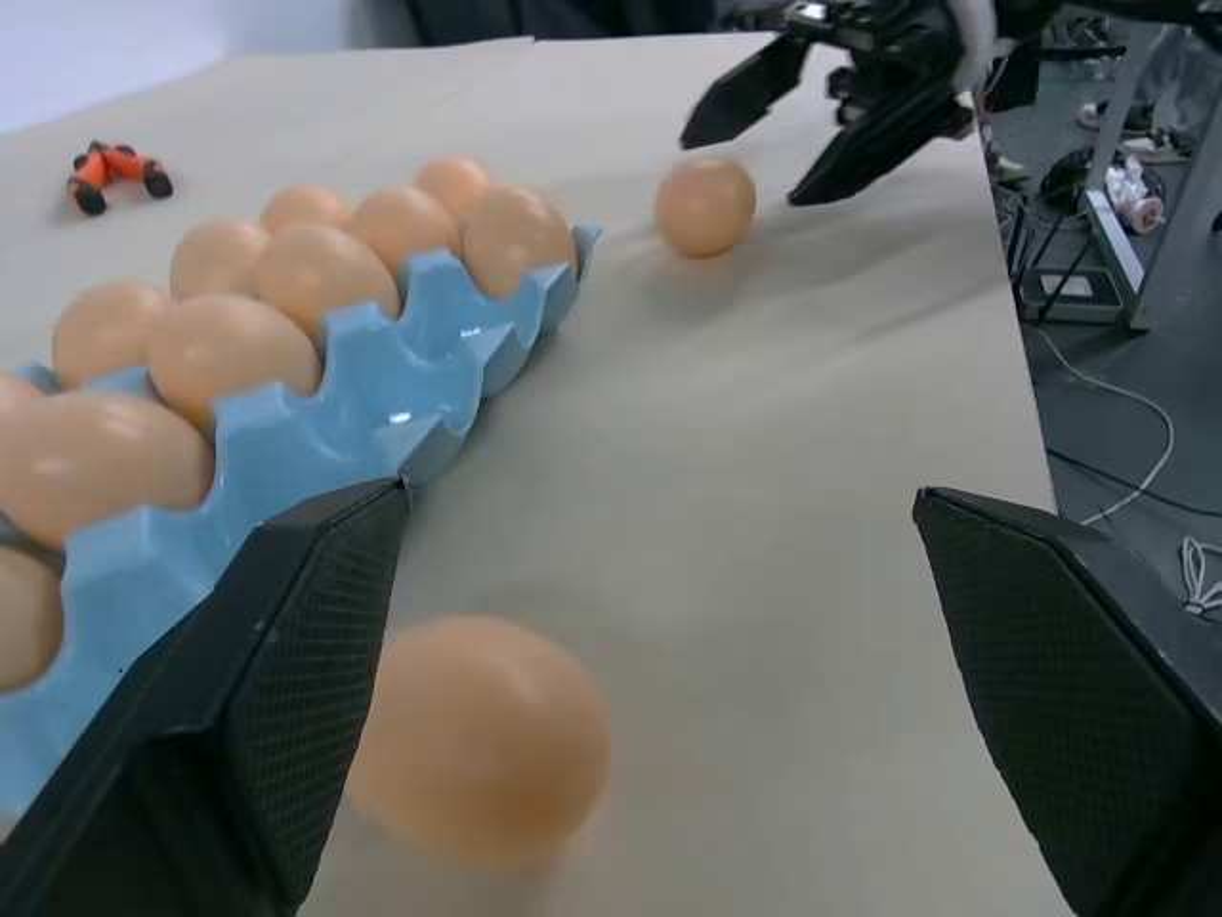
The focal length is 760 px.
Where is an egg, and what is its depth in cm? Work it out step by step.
Pixel: (485, 740)
Opposite edges: (453, 861), (518, 627)
Size in pixels = sqrt((518 - 453)**2 + (861 - 627)**2) = 243 px
Real size ~ 4.0 cm
Depth = focal length * real size / size in pixels = 760 * 4.0 / 243 = 12.5 cm
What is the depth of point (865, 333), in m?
0.28
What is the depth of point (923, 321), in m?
0.28
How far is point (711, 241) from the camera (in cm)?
32.5
